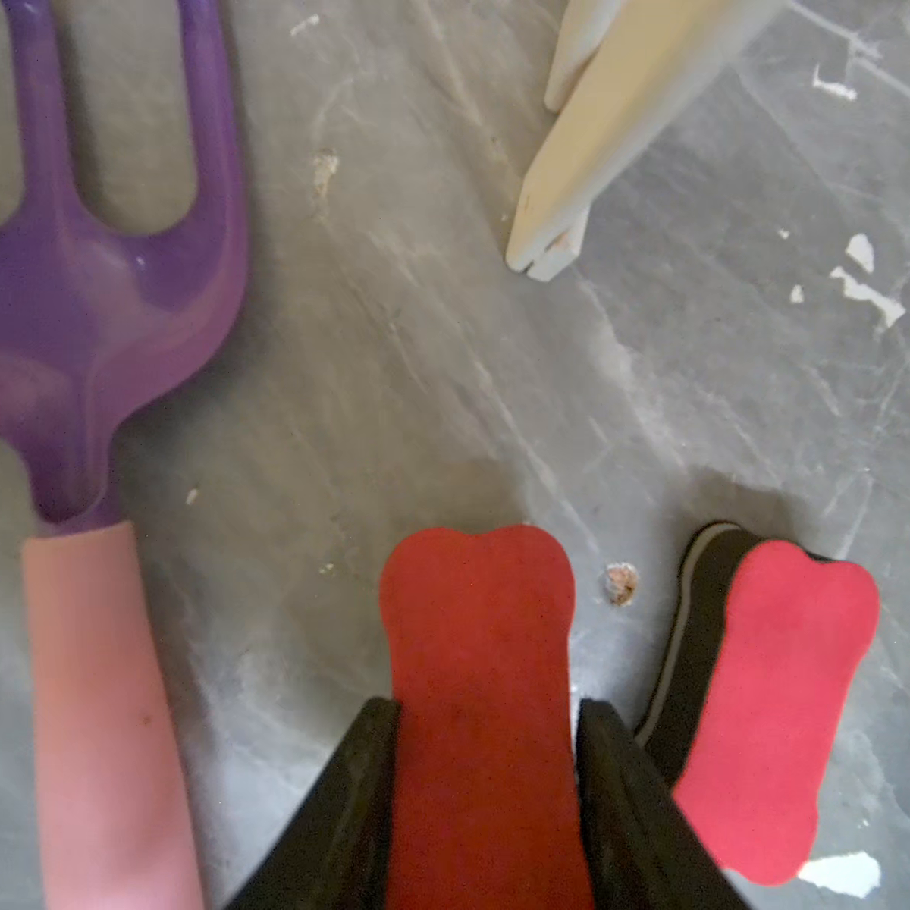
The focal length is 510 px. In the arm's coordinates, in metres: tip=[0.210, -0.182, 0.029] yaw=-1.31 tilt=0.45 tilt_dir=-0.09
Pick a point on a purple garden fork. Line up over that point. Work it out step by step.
Purple garden fork: pixel (28, 330)
Going straight down, the gripper lands at: (479, 728)
Offset right in the picture ≈ -0.084 m
Offset up in the picture ≈ 0.071 m
Picture right, in the arm's axes = (cos(yaw), sin(yaw)) = (cos(-1.31), sin(-1.31)) = (0.258, -0.966)
Picture up, in the arm's axes = (-sin(yaw), cos(yaw)) = (0.966, 0.258)
Move = offset right × picture right + offset up × picture up = -0.084 × (0.258, -0.966) + 0.071 × (0.966, 0.258) = (0.047, 0.099) m
Goal = tip + move = (0.210, -0.182) + (0.047, 0.099) = (0.257, -0.083) m
Distance to move = √(0.047² + 0.099²) = 0.110 m
Already lined up (within 0.02 m)? 0.110 ≥ 0.02, so no
